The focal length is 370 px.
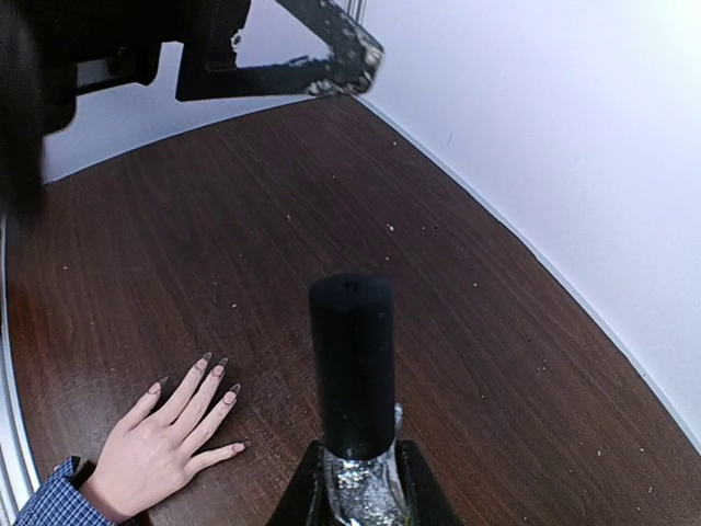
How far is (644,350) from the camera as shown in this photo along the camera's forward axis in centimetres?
44.4

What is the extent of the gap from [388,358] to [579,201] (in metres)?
0.53

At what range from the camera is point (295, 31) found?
62.7 cm

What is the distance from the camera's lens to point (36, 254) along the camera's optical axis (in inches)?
15.12

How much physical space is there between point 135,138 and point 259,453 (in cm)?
54.4

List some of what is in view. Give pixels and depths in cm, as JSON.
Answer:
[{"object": "tall black cap", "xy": [352, 366], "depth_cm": 6.3}]

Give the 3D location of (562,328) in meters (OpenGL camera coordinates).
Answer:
(0.289, -0.095, -0.460)

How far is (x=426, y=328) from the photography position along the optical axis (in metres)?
0.43

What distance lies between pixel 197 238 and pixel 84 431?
273 mm

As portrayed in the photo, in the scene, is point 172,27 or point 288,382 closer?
point 172,27

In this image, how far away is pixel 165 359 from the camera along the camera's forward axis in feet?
1.14

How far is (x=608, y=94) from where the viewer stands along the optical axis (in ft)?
1.22

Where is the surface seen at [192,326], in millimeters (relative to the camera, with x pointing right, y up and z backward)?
(-179, -72, -378)

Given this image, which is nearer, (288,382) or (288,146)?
(288,382)

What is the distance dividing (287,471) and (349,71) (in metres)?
0.33

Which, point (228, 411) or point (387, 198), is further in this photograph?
point (387, 198)

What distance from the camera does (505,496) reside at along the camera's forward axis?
1.024 ft

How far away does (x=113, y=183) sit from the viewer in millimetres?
485
